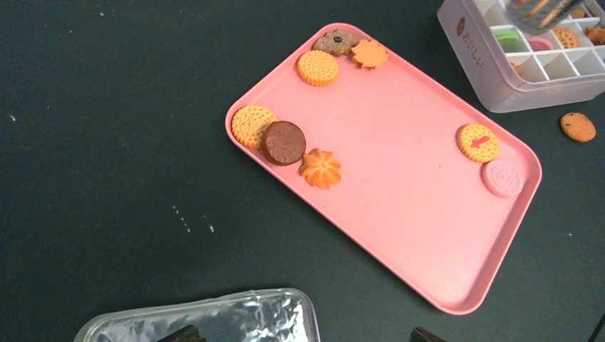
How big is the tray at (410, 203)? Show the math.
Physical span ≈ 30.7 cm
Edge pixels: (280, 64), (507, 247)
Apparent span = √((507 − 280)² + (247 − 64)²) = 292 px
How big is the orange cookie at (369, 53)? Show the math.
Physical span ≈ 4.2 cm
Edge pixels: (354, 53), (387, 53)
Apparent span = 387 − 354 = 33 px
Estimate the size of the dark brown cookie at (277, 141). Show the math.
Physical span ≈ 4.3 cm
Edge pixels: (262, 136), (304, 150)
Apparent span = √((304 − 262)² + (150 − 136)²) = 44 px
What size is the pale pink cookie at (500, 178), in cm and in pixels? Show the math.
Physical span ≈ 4.4 cm
Edge pixels: (486, 163), (516, 194)
Apparent span = √((516 − 486)² + (194 − 163)²) = 43 px
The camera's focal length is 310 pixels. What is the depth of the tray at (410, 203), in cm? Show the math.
Depth = focal length × physical span ÷ apparent span = 310 × 30.7 ÷ 292 = 32.6 cm
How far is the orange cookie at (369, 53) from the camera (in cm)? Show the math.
Depth = focal length × physical span ÷ apparent span = 310 × 4.2 ÷ 33 = 39.5 cm
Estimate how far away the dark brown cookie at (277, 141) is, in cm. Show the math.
Depth = focal length × physical span ÷ apparent span = 310 × 4.3 ÷ 44 = 30.3 cm
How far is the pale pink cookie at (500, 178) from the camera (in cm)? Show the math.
Depth = focal length × physical span ÷ apparent span = 310 × 4.4 ÷ 43 = 31.7 cm
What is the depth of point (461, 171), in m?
0.34
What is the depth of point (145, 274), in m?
0.27
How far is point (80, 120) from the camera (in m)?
0.31
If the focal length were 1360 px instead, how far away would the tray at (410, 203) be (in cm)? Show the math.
Depth = focal length × physical span ÷ apparent span = 1360 × 30.7 ÷ 292 = 143.0 cm
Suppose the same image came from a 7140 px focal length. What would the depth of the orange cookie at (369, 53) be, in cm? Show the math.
Depth = focal length × physical span ÷ apparent span = 7140 × 4.2 ÷ 33 = 908.7 cm
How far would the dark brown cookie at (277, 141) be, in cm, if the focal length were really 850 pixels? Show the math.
Depth = focal length × physical span ÷ apparent span = 850 × 4.3 ÷ 44 = 83.1 cm
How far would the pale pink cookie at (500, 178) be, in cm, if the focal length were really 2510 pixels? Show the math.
Depth = focal length × physical span ÷ apparent span = 2510 × 4.4 ÷ 43 = 256.8 cm
